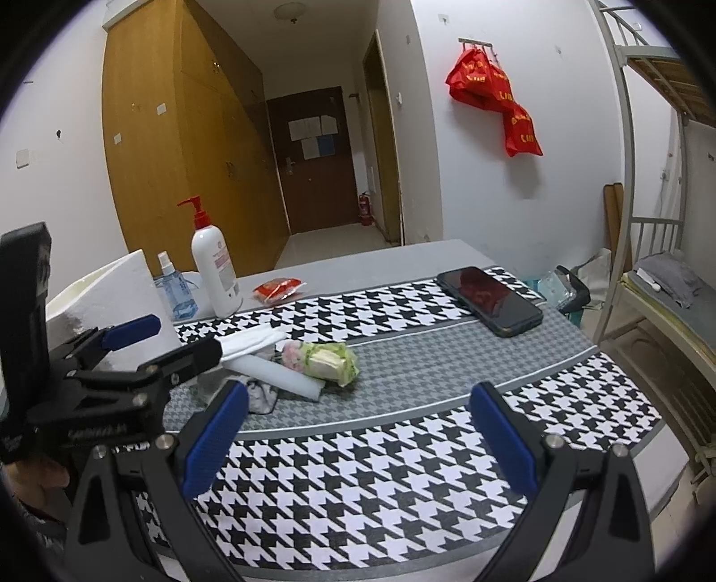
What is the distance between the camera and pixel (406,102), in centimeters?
Approx. 130.9 cm.
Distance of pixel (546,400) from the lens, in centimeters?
Approx. 19.5 cm.
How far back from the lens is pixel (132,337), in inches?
Approx. 6.6 in.
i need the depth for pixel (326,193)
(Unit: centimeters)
Approx. 361.6 cm.
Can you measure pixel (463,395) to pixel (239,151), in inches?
Approx. 98.1 in.
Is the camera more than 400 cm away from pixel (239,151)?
No.
